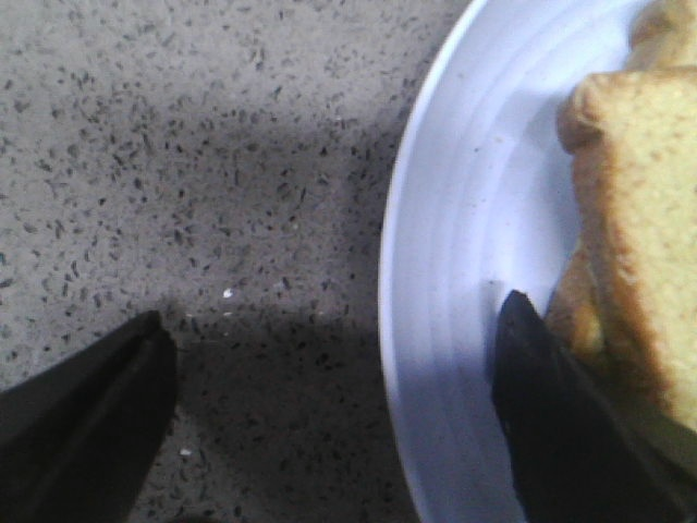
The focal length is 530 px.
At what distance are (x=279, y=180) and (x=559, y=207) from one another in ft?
0.24

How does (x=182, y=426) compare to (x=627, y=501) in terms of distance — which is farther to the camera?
(x=182, y=426)

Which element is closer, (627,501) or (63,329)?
(627,501)

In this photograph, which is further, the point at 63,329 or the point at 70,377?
the point at 63,329

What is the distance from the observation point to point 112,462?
8.0 cm

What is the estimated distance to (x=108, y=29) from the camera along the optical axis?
5.42 inches

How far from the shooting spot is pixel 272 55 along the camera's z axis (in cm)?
14.2

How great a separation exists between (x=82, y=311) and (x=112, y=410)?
0.191 ft

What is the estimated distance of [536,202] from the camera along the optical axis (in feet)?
0.46

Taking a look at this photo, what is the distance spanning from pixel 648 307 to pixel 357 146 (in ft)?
0.25

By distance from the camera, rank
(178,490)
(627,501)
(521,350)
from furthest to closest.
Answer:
(178,490), (521,350), (627,501)

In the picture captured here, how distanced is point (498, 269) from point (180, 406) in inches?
3.36

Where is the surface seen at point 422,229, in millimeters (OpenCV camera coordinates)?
(17, -2, 124)

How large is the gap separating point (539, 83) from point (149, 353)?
0.376 ft

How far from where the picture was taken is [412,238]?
0.390 ft

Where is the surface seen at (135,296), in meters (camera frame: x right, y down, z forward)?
(-0.052, 0.014, 0.130)

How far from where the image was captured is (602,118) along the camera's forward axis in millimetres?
115

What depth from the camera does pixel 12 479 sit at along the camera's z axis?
0.198ft

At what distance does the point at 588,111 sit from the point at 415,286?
5.3cm

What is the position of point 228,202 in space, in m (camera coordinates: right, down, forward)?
(-0.031, -0.009, 0.136)

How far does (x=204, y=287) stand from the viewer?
0.13 metres

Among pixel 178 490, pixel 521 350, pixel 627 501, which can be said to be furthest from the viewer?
pixel 178 490

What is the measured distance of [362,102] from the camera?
5.65 inches
